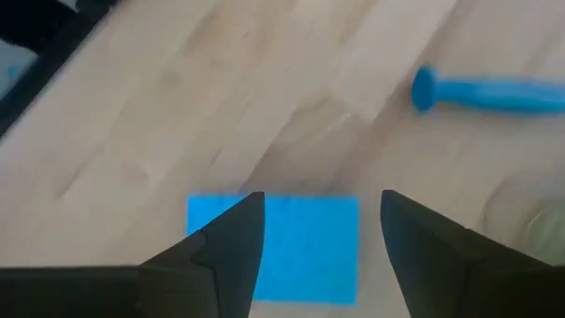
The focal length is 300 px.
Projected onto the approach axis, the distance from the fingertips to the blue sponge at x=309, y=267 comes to 48 mm.
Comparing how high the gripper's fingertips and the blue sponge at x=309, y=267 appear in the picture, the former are higher.
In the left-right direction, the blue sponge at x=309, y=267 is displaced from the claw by 3 mm left.
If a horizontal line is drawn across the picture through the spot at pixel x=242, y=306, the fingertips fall above it.
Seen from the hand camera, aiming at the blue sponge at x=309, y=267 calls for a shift down.
